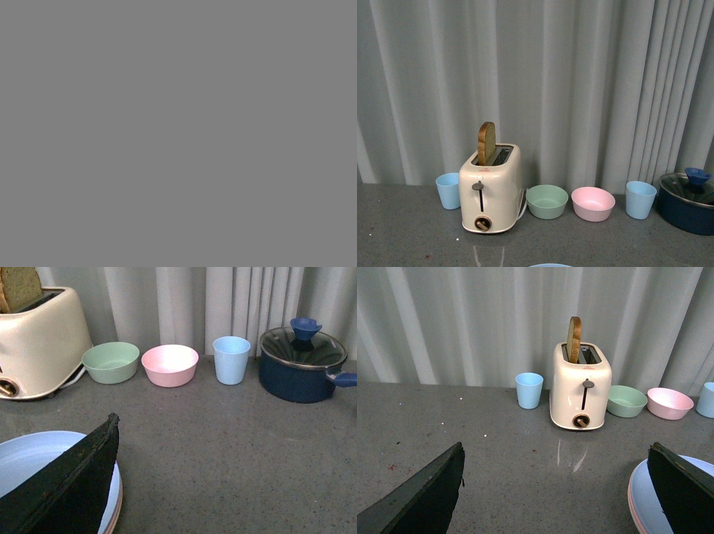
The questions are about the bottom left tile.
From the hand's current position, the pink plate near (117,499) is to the left.
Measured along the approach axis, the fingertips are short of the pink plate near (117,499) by 12.9 cm.
